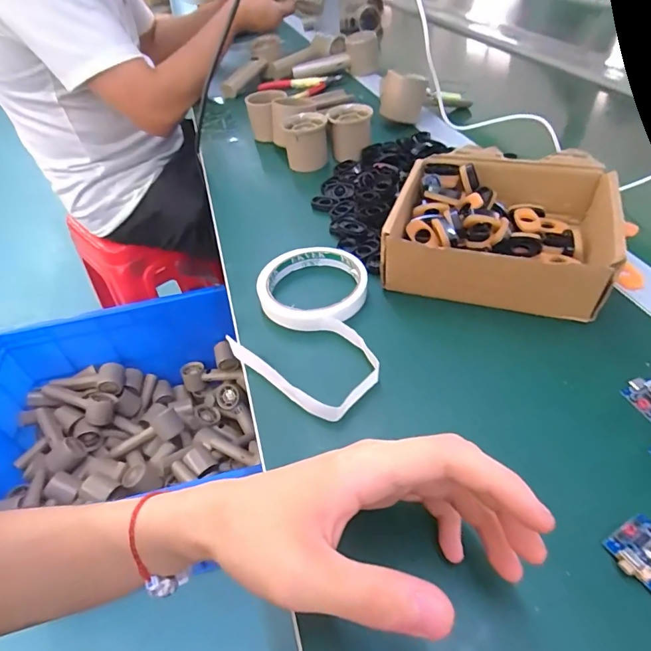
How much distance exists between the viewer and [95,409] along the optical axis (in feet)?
3.144

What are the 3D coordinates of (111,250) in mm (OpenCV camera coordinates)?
(-466, -163, 956)

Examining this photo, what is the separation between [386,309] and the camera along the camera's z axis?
367mm

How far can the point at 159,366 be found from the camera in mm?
1087

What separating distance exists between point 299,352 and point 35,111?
2.382 feet

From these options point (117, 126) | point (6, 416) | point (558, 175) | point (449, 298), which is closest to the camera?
point (449, 298)

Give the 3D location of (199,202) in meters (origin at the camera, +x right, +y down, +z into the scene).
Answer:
(-0.238, -0.233, 0.831)

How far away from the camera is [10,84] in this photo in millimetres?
745

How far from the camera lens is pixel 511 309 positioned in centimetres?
34.2

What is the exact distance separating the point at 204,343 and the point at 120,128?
499 mm

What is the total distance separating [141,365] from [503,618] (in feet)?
3.303

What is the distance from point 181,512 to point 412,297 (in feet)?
0.777

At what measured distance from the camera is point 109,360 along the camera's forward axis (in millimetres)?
1026

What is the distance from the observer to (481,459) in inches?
6.88

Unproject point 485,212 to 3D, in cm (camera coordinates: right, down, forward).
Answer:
(14.1, -9.9, 38.6)

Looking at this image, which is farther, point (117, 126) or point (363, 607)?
point (117, 126)

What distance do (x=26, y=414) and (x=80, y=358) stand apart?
15.4cm

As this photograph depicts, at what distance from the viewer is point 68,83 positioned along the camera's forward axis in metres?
0.680

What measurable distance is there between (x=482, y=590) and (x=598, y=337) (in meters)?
0.199

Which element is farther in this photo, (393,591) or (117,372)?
(117,372)

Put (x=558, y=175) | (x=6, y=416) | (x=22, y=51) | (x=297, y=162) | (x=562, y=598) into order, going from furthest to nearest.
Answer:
(x=6, y=416), (x=22, y=51), (x=297, y=162), (x=558, y=175), (x=562, y=598)

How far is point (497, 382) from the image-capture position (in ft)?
1.030
